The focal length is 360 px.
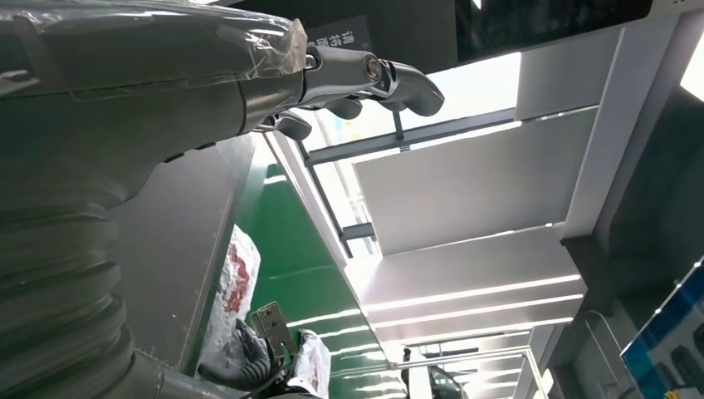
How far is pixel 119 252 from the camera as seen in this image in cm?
38.1
